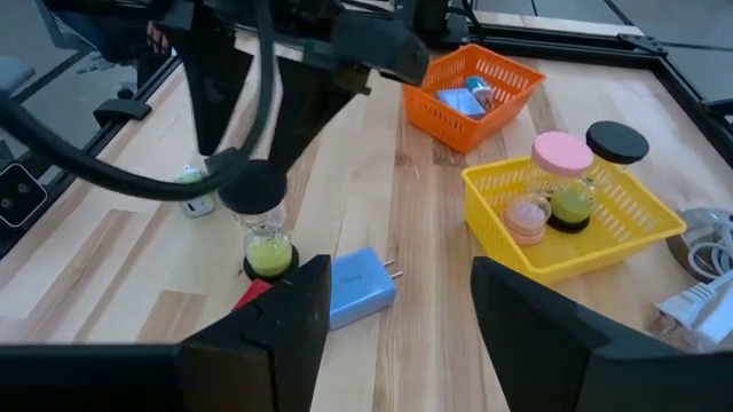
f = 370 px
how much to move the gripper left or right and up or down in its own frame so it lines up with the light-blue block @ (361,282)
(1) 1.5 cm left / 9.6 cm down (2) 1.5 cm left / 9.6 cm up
1
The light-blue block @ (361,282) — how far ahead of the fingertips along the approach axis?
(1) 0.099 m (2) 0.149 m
2
